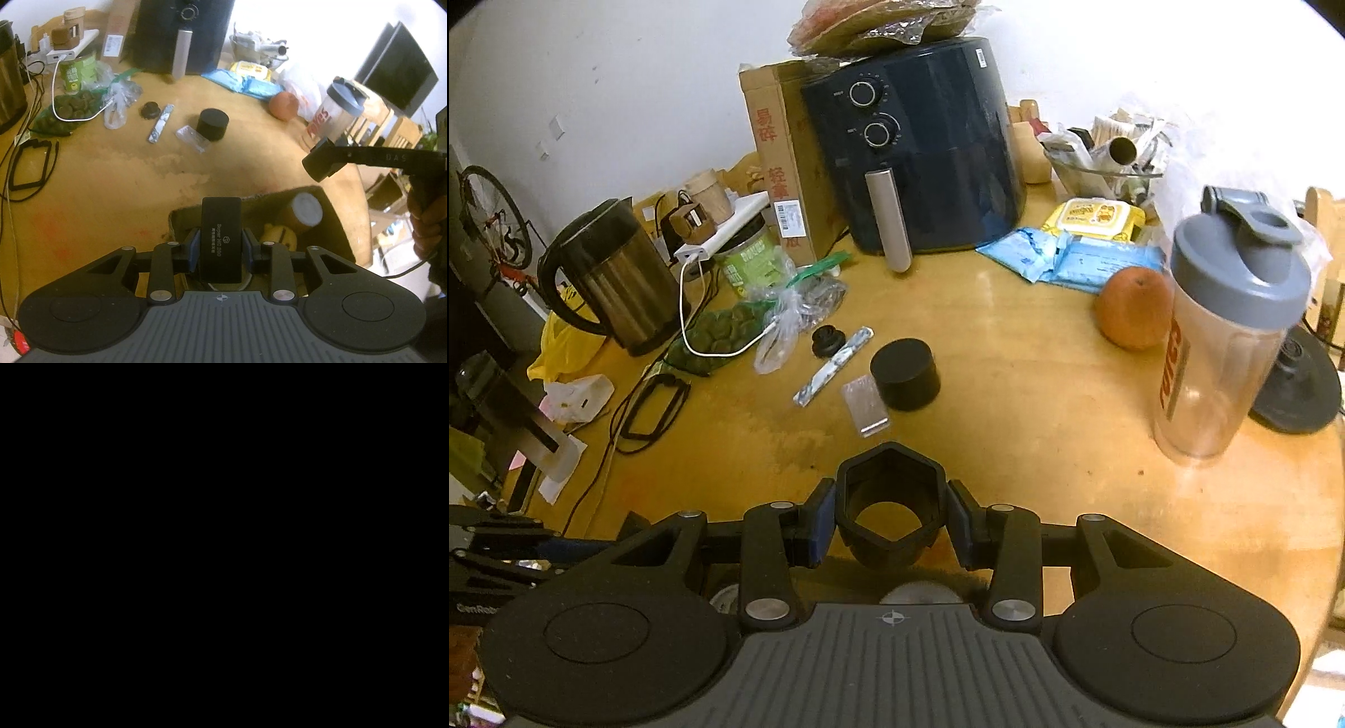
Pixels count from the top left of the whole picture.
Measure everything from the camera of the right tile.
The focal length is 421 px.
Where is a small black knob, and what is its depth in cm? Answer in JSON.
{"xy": [827, 339], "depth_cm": 47.2}
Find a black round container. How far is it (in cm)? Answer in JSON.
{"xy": [905, 375], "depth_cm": 36.3}
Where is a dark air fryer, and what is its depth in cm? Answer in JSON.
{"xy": [921, 146], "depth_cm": 44.2}
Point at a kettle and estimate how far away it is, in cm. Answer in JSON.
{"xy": [611, 277], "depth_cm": 56.5}
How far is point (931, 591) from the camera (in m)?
0.208
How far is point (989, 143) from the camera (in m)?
0.452
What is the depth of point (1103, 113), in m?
0.565
